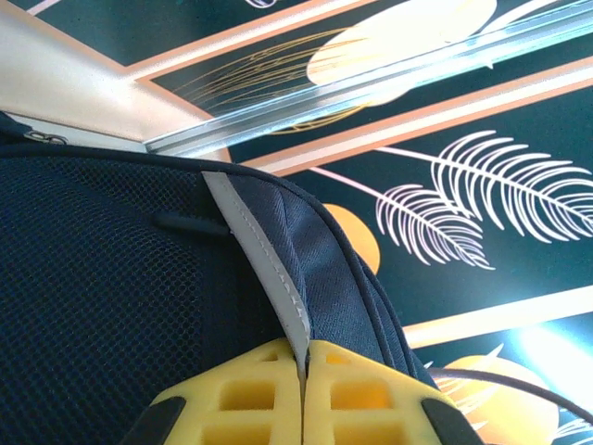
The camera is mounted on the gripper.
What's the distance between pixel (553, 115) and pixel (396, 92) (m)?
~0.248 m.

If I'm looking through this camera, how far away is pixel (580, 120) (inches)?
~22.4 in.

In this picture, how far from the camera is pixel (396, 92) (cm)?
~59.9 cm.

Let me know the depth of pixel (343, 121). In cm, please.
~61.5 cm.

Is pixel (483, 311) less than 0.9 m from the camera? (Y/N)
Y.

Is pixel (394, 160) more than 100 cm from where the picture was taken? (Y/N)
N.

